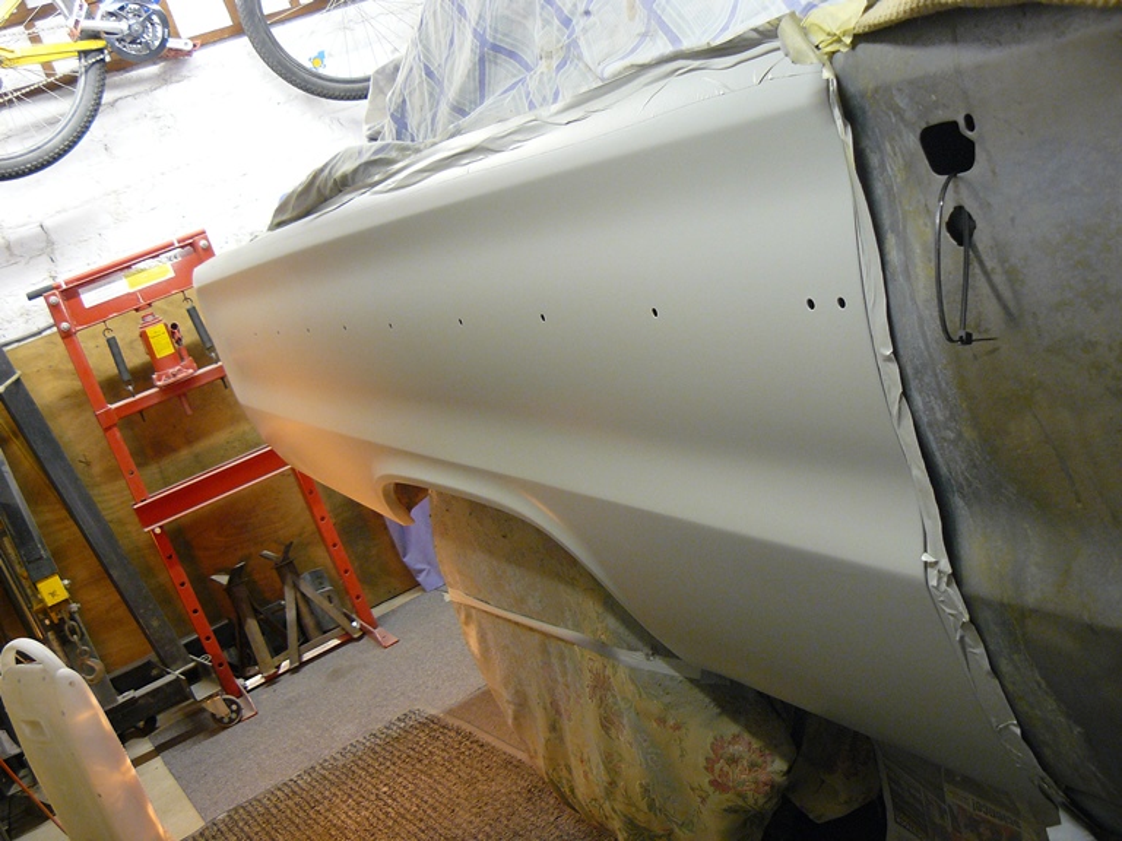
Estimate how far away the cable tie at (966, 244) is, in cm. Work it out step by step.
Edge pixels: (946, 175), (970, 345)
Real span ≈ 11.0 cm
Apparent span = √((970 - 946)² + (345 - 175)²) = 172 px
Focal length ≈ 1170 px
Depth = focal length · real span / apparent span = 1170 · 11.0 / 172 = 74.8 cm
